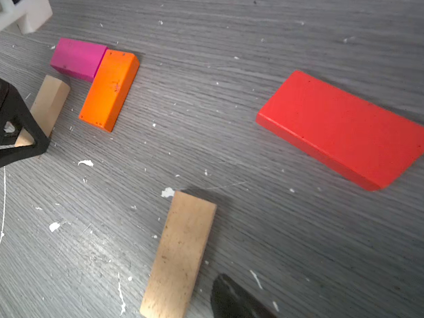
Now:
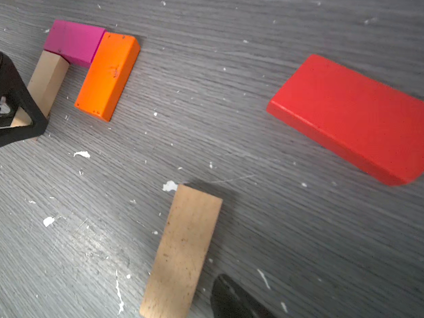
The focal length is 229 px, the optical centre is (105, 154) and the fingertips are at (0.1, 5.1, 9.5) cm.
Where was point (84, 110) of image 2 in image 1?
[87, 122]
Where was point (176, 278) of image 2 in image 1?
[174, 278]
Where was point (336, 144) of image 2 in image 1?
[319, 153]
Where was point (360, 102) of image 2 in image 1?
[339, 114]
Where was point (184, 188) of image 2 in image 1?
[180, 195]
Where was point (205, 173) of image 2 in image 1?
[201, 180]
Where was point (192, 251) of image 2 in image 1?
[188, 253]
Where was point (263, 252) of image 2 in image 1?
[255, 254]
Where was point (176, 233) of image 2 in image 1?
[173, 236]
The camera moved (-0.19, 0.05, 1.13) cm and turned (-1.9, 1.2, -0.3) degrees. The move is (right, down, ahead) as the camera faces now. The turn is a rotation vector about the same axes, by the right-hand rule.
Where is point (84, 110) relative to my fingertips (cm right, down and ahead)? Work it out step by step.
Same point in image 1: (87, 122)
Lens distortion: small
Corrected for the turn = (87, 122) rotated by (1.9, -1.2, 0.3) degrees = (82, 114)
Shift in y = 114 - 110 = 4 px, too small to triangulate
Depth: about 17.5 cm
Right of the camera: about -1.6 cm
Down from the camera: about -3.1 cm
Offset = (right, down, depth) - fingertips = (-1.6, -3.1, 17.5) - (0.1, 5.1, 9.5) = (-1.7, -8.2, 8.0) cm
Would closing now pinch that exact spot? no
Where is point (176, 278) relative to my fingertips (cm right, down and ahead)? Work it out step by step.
Same point in image 1: (174, 278)
Lens distortion: small
Corrected for the turn = (174, 278) rotated by (1.9, -1.2, 0.3) degrees = (167, 268)
Shift in y = 268 - 278 = -10 px
Pixels from centre = 268 - 154 = 114 px
Depth = (focal length * move down - pixels from centre * move ahead) / shift = (229 * 0.05 - 114 * 1.13) / (-10) = (11.45 - 128.82) / (-10) = -117.37 / (-10) = 11.7 cm
Right of the camera: about 3.7 cm
Down from the camera: about 5.9 cm
Offset = (right, down, depth) - fingertips = (3.7, 5.9, 11.7) - (0.1, 5.1, 9.5) = (3.6, 0.8, 2.2) cm
Would closing now pinch that exact spot? no
